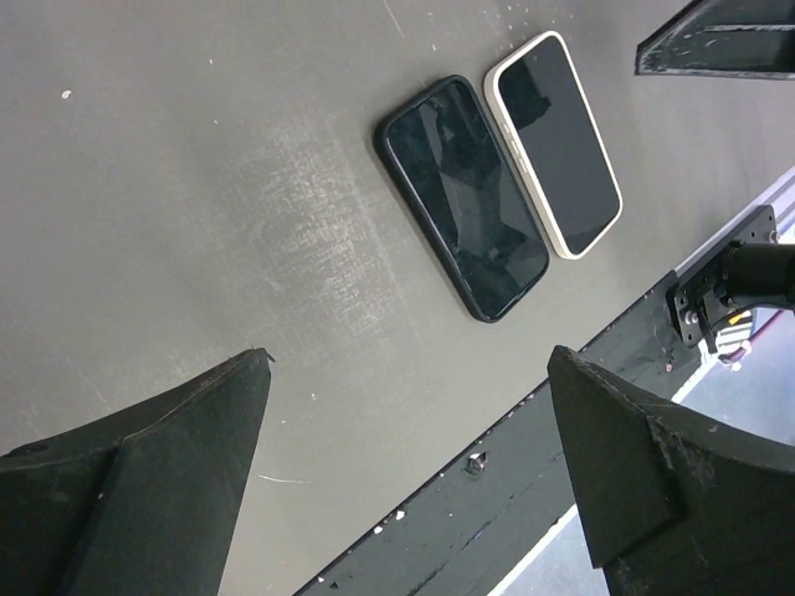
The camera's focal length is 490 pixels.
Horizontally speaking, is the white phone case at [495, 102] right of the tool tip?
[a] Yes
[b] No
a

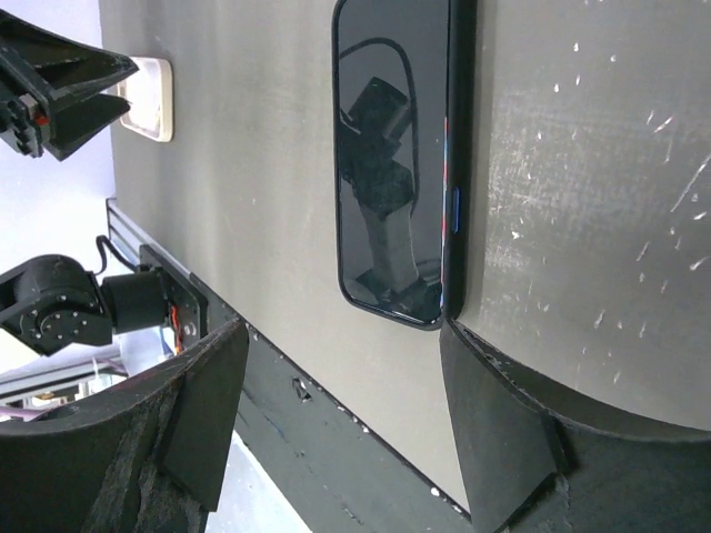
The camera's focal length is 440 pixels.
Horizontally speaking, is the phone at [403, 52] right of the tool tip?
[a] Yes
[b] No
a

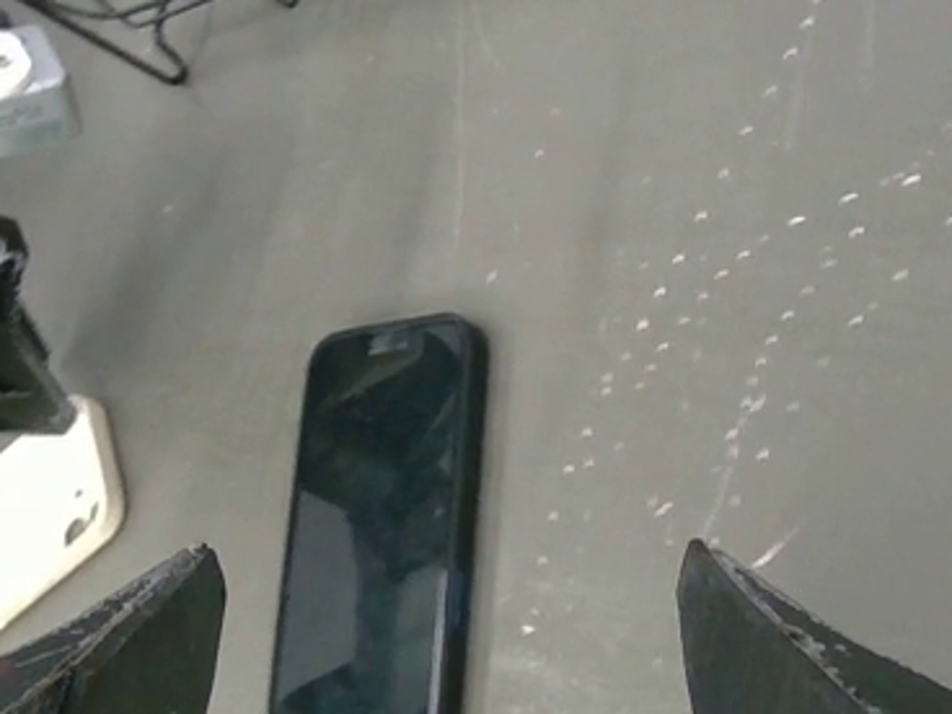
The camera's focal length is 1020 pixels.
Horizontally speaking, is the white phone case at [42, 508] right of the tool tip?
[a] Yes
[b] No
b

